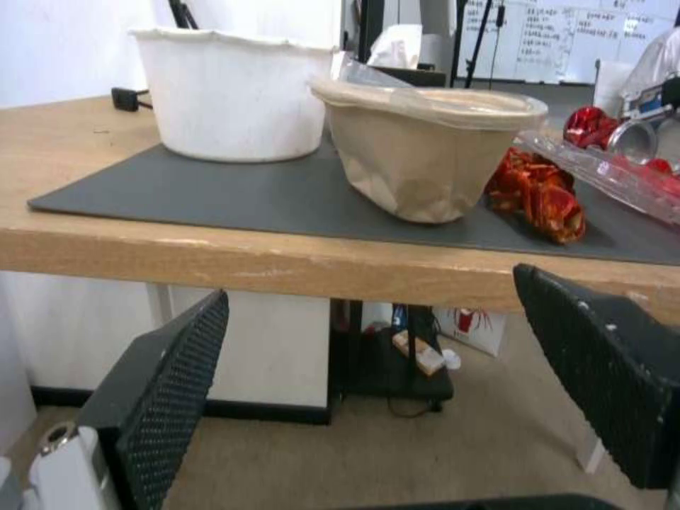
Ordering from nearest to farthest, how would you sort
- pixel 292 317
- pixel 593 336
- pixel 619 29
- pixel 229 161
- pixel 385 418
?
pixel 593 336 < pixel 229 161 < pixel 292 317 < pixel 385 418 < pixel 619 29

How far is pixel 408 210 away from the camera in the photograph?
0.24 m

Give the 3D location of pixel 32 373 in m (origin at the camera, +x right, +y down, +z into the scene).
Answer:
(-0.971, 0.271, 1.078)

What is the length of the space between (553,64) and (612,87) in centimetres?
75.0

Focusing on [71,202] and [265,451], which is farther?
[265,451]

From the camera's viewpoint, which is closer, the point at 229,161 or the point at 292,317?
the point at 229,161

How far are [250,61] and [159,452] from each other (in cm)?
29.7

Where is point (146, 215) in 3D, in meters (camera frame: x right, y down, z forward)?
(-0.135, -0.023, 0.239)

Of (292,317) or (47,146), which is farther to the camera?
(292,317)

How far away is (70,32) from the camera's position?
0.77 m

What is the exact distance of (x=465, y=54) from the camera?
7.869 ft

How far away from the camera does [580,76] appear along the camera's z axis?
2.43 meters

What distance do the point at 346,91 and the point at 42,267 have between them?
214mm

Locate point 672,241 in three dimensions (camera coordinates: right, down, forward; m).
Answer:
(0.258, -0.011, 0.264)

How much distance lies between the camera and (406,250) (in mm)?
226

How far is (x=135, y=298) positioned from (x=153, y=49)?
83.8 cm

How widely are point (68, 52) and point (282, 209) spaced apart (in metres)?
0.84

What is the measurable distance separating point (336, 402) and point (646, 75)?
1.83 metres

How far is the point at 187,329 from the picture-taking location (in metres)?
0.09

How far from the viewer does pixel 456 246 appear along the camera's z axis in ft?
0.77

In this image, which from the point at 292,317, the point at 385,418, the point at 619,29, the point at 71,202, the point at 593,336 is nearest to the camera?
the point at 593,336

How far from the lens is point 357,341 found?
120.8cm

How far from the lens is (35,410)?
1.10 m
